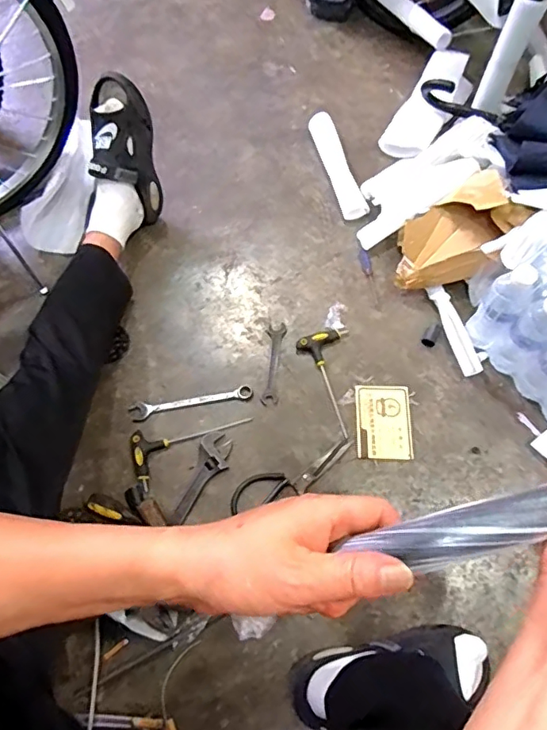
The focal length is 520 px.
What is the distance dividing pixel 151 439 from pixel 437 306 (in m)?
0.568

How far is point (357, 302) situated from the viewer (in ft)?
3.279

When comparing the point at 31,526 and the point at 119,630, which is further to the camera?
the point at 119,630

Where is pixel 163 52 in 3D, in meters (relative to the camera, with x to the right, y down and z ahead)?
(-0.271, -0.770, 1.294)

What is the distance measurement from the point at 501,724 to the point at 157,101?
1291 millimetres

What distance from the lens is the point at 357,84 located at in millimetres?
1221

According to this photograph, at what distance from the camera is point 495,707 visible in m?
0.262

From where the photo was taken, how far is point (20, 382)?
74.2 cm

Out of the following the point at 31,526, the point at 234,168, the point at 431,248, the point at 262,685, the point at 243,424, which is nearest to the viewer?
the point at 31,526

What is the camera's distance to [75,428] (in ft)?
2.441

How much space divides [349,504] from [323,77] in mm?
1202

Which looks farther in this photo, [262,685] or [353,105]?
[353,105]

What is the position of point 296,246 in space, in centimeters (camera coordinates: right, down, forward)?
(4.5, -23.9, 105.4)

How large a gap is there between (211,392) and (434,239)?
51.7 cm

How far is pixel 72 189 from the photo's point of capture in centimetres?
106.7

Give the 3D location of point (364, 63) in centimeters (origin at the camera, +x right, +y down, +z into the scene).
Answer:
(21.6, -71.5, 124.4)

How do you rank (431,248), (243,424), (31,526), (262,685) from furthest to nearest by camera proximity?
(431,248), (243,424), (262,685), (31,526)

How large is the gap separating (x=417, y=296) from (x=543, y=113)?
0.396 m

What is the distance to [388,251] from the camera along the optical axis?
103.4 centimetres

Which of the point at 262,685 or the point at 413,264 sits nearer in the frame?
the point at 262,685

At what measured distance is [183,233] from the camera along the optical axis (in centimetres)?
106.7

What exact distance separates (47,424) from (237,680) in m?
0.463

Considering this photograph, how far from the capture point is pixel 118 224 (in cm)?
96.1
